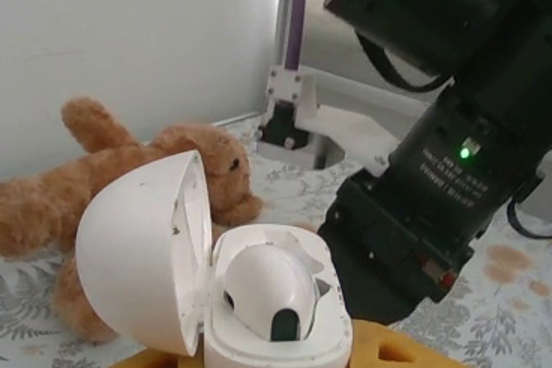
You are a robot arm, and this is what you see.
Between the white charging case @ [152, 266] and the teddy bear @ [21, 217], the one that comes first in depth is the white charging case.
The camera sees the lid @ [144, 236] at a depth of 8 centimetres.
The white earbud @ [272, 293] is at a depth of 8 centimetres.
